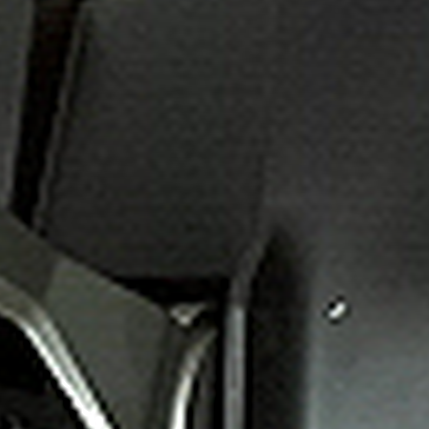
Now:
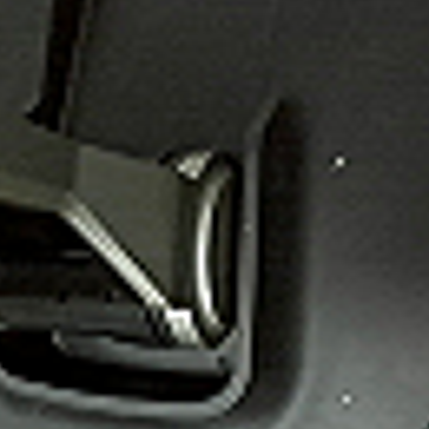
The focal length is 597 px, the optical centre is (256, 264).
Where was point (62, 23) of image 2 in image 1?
[35, 122]
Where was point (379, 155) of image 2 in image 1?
[387, 305]
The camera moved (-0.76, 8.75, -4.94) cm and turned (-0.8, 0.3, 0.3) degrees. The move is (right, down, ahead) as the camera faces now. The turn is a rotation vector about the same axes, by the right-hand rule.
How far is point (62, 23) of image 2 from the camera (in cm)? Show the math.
Same point in image 1: (35, 122)
Lens distortion: small
Without the rotation = (35, 122) rotated by (0.8, -0.3, -0.3) degrees = (30, 114)
Disparity in y = 114 - 23 = 91 px
Pixels from centre = 114 - 264 = -150 px
Depth = (focal length * move down - pixels from centre * move ahead) / disparity = (597 * 8.75 - (-150) * (-4.94)) / 91 = (5223.75 - 741) / 91 = 4482.75 / 91 = 49.3 cm
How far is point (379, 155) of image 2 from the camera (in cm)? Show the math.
Same point in image 1: (387, 305)
Lens distortion: small
Without the rotation = (387, 305) rotated by (0.8, -0.3, -0.3) degrees = (384, 296)
Disparity in y = 296 - 155 = 141 px
Pixels from centre = 296 - 264 = 32 px
Depth = (focal length * move down - pixels from centre * move ahead) / disparity = (597 * 8.75 - 32 * (-4.94)) / 141 = (5223.75 - (-158.08)) / 141 = 5381.83 / 141 = 38.2 cm
